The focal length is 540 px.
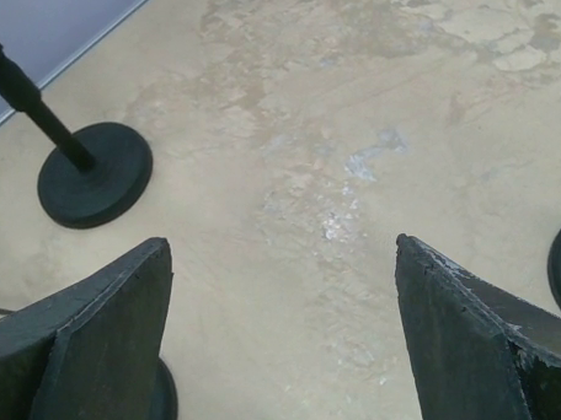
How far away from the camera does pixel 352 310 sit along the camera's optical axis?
0.38 m

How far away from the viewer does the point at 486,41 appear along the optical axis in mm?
475

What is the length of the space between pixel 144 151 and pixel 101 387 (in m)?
0.41

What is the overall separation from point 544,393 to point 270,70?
477mm

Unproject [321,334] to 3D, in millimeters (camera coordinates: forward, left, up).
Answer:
(380, -29, -87)

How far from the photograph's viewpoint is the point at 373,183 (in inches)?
16.92

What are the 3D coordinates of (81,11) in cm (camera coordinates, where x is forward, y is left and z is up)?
(63.0, 23.9, 23.9)

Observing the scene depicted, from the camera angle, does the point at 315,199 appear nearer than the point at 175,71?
Yes

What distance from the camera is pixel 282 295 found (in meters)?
0.40

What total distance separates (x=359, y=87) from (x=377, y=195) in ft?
0.38

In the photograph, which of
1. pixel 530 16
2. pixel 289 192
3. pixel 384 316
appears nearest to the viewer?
pixel 384 316

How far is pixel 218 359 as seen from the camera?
1.273 feet

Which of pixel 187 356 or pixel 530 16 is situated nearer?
pixel 187 356

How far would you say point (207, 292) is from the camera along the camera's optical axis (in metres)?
0.42

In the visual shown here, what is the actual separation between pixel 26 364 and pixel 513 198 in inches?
15.21

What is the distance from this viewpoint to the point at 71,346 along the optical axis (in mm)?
85

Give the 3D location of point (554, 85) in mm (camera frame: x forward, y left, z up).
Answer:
(437, -228, 104)

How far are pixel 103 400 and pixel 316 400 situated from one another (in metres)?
0.28

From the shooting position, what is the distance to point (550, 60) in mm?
450

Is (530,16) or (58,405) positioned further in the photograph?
(530,16)

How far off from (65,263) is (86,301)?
390 mm

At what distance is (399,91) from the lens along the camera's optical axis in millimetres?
470

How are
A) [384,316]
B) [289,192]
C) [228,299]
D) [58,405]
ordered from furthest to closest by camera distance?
[289,192] > [228,299] > [384,316] > [58,405]
